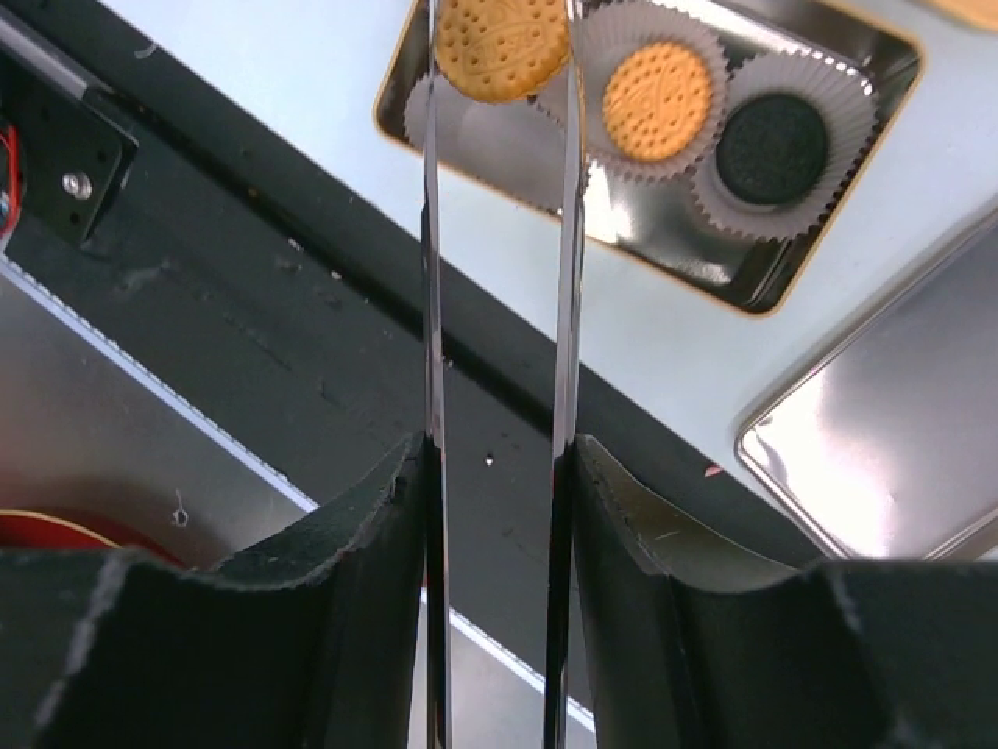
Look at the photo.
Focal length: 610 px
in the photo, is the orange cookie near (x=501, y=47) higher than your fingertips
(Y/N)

Y.

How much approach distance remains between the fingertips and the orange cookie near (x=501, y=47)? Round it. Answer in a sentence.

The orange cookie near (x=501, y=47) lies ahead of the gripper tips, along the gripper axis, by 12 centimeters.

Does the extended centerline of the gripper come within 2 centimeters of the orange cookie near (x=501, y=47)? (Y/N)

N

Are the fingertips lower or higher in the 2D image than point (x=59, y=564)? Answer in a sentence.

The fingertips are higher in the 2D image.

